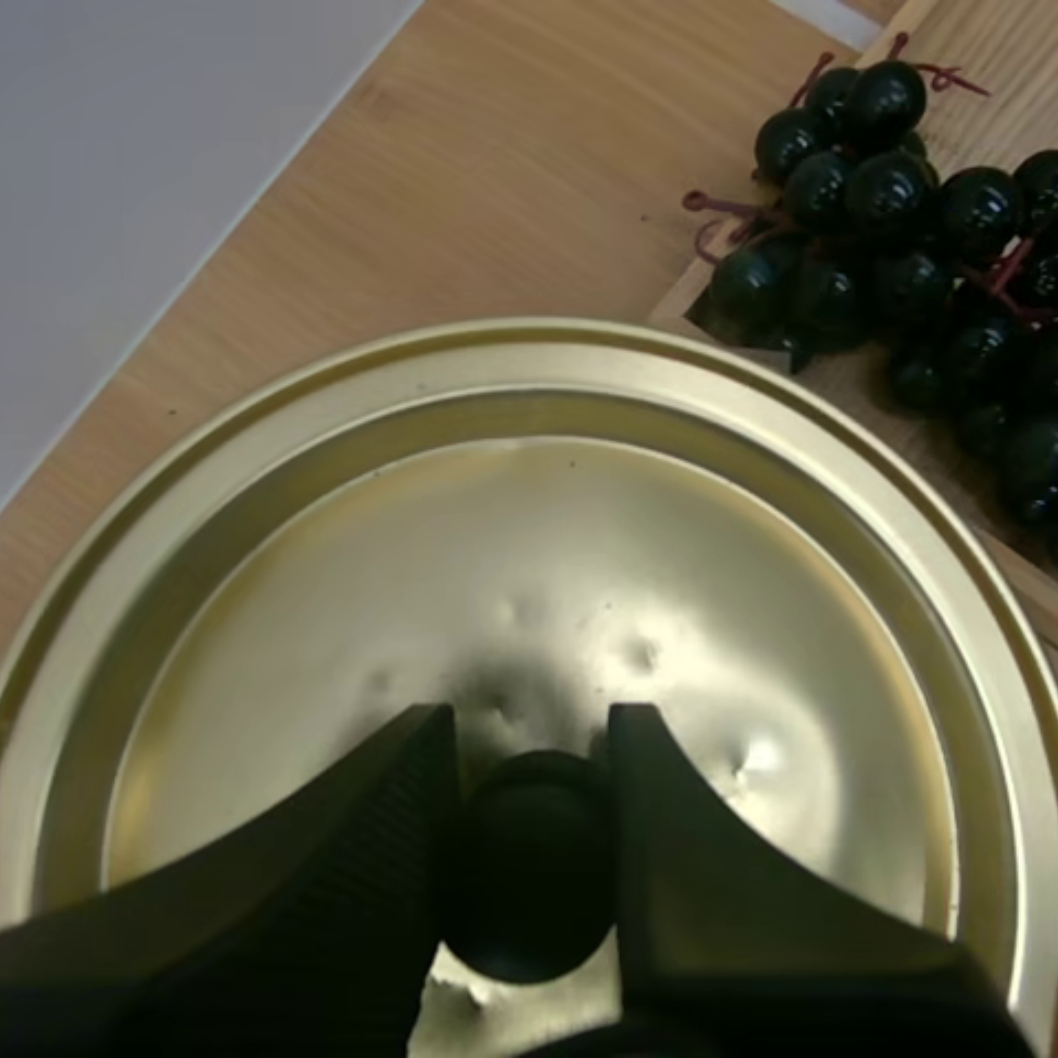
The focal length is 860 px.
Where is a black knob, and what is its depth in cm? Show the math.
Position in the image: (530, 860)
Edge pixels: (527, 752), (527, 984)
Size in the image = 984 - 752 = 232 px
Physical size ≈ 3.1 cm
Depth = focal length * physical size / size in the image = 860 * 3.1 / 232 = 11.5 cm
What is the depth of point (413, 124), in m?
0.301
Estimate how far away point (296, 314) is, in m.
0.295
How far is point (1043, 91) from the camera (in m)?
0.265
